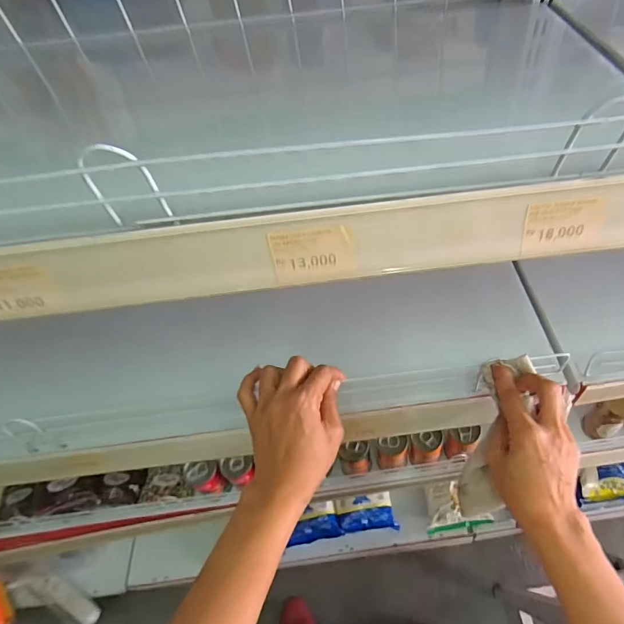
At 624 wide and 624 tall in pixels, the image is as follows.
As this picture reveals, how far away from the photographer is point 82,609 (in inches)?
46.35

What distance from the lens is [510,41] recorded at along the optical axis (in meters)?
0.43

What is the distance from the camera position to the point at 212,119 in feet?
1.68

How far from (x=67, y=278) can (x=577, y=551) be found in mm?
410

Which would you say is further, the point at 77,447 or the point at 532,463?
the point at 77,447

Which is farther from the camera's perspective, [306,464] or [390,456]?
[390,456]

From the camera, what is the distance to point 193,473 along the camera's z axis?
708mm

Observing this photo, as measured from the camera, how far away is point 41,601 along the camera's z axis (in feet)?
4.00

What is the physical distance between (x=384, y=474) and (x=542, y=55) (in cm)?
63.9

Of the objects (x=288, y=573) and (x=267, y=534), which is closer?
(x=267, y=534)

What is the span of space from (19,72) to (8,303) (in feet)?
1.55

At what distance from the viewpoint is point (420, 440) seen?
0.66m

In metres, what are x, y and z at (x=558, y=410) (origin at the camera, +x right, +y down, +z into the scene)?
(0.220, 0.087, 0.341)

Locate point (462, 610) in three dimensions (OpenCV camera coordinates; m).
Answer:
(0.436, 0.847, 1.121)

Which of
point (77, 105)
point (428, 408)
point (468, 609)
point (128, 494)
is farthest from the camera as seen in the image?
point (468, 609)

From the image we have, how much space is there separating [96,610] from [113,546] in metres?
0.16

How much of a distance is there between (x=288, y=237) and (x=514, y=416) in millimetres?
261

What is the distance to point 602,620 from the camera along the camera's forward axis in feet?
0.92

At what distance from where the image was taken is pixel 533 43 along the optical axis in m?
0.42

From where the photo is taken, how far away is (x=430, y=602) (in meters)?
1.16

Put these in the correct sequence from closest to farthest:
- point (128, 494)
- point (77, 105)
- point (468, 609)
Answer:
point (77, 105) < point (128, 494) < point (468, 609)

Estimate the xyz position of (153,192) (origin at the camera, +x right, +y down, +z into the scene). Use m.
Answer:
(-0.076, -0.059, 0.227)

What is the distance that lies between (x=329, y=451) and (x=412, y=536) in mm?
898
